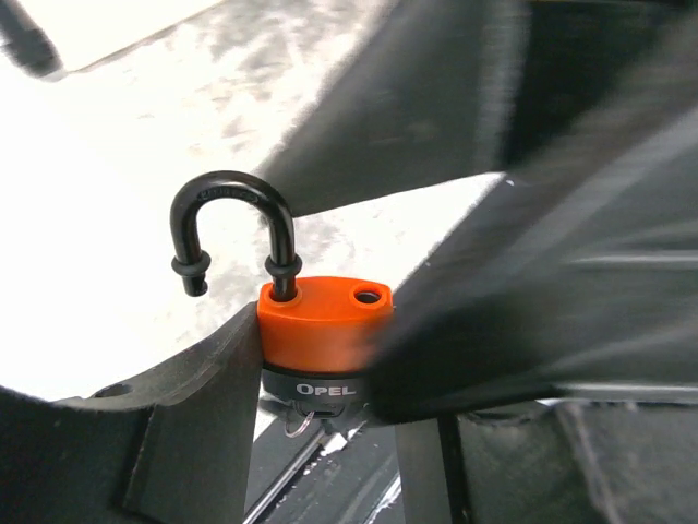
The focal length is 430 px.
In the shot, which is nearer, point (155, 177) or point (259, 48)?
point (155, 177)

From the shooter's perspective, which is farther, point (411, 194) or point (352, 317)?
point (411, 194)

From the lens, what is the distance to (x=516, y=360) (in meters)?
0.060

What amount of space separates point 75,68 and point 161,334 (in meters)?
0.163

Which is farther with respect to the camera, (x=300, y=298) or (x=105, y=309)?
(x=105, y=309)

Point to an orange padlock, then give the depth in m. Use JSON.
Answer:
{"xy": [324, 323], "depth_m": 0.125}

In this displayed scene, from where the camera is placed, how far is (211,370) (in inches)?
3.50

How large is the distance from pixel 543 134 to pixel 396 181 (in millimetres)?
42

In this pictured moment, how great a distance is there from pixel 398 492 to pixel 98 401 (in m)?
0.305

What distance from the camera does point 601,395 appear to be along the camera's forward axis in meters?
0.063

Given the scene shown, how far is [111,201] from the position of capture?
255 mm

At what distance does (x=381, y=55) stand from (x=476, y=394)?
0.080m

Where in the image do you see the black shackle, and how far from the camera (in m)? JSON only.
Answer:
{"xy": [227, 186], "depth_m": 0.108}

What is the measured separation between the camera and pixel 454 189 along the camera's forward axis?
0.376 metres

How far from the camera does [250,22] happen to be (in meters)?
0.304

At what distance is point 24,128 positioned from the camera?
9.38 inches

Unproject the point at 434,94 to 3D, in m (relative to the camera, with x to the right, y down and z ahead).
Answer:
(0.023, -0.045, 0.112)

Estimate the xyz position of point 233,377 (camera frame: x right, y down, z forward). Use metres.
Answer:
(-0.027, 0.027, 0.103)

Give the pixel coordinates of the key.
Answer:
(303, 421)

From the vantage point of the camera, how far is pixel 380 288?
13.5 centimetres
